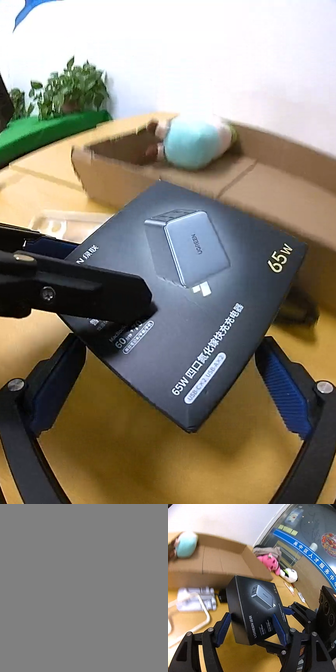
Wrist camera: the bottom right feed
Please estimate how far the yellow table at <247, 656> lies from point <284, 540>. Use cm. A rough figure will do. 114 cm.
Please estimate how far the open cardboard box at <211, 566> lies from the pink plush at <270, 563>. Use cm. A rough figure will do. 43 cm.
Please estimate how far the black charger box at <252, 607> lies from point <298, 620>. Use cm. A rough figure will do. 12 cm.
